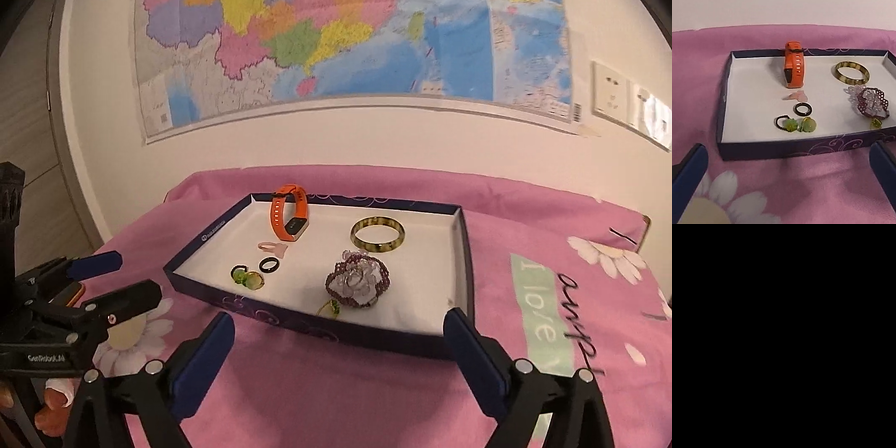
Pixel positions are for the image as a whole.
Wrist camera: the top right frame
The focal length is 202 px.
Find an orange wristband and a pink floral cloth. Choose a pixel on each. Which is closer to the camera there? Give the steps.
Orange wristband: at (794, 69), depth ≈ 26.2 cm
Pink floral cloth: at (787, 203), depth ≈ 15.9 cm
Depths: 15.9 < 26.2
Answer: pink floral cloth
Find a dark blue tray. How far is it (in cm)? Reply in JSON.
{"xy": [819, 151], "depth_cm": 20.0}
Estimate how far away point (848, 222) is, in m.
0.14
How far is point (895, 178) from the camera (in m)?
0.08
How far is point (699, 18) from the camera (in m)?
0.36
